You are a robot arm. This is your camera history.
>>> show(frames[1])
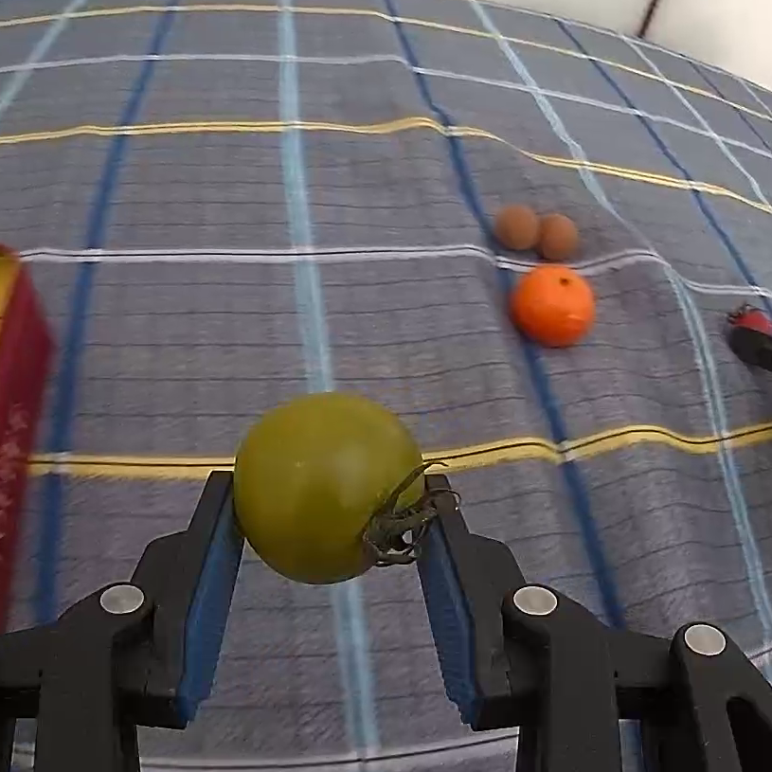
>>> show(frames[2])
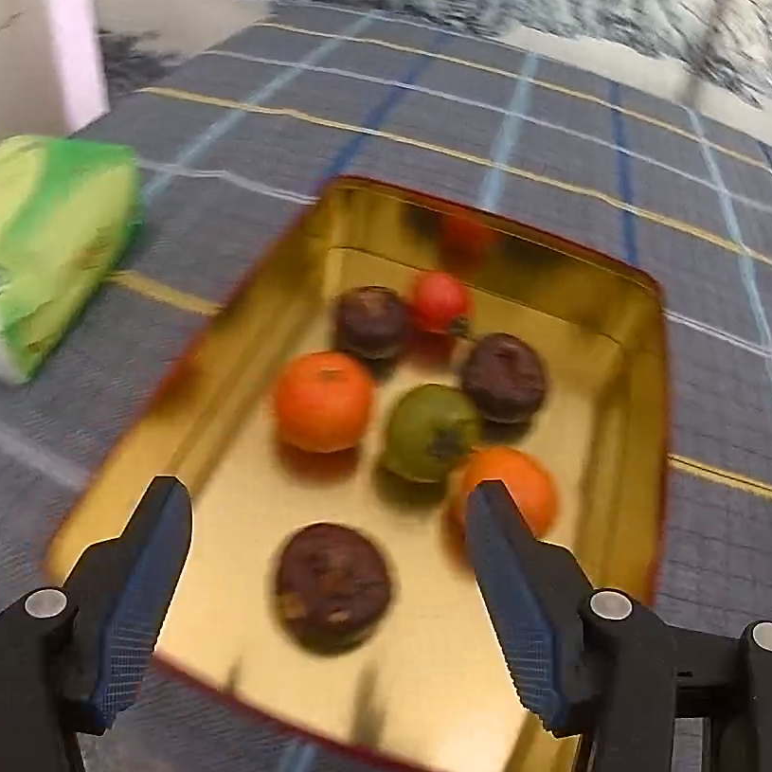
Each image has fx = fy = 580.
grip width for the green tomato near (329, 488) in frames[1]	3.5 cm.
